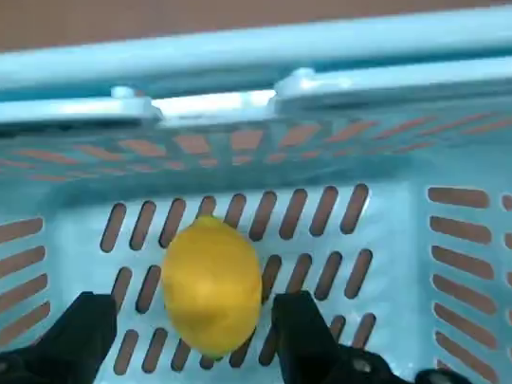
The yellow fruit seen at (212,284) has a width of 0.059 m.
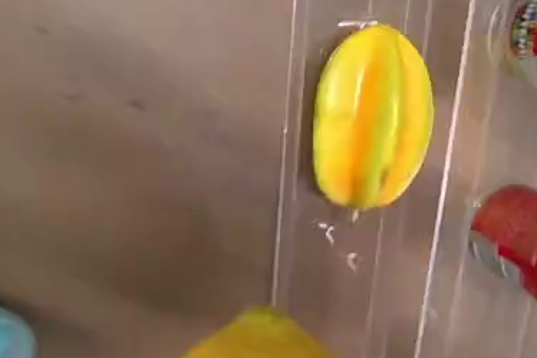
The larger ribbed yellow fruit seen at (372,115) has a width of 0.069 m.
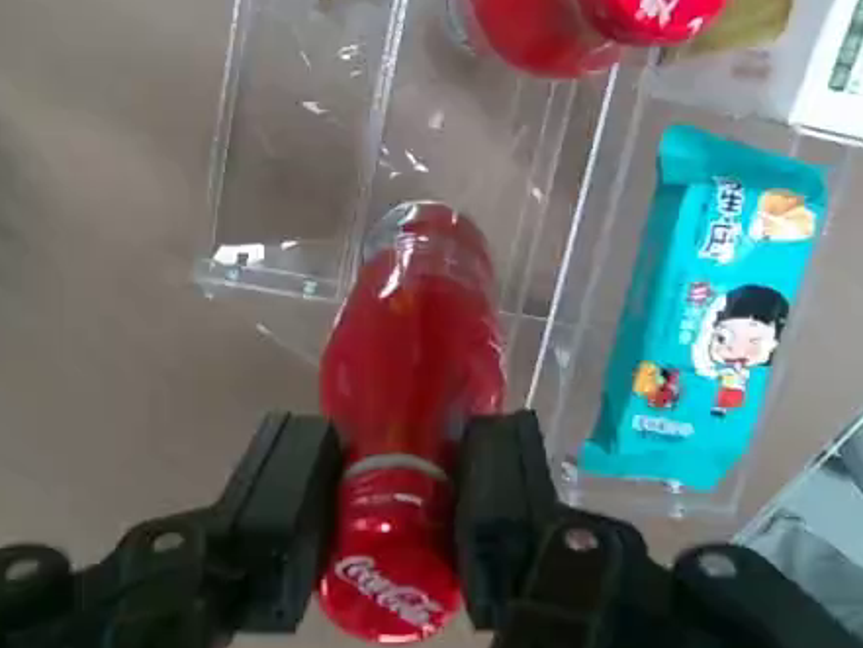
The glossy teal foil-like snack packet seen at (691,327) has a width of 0.050 m.
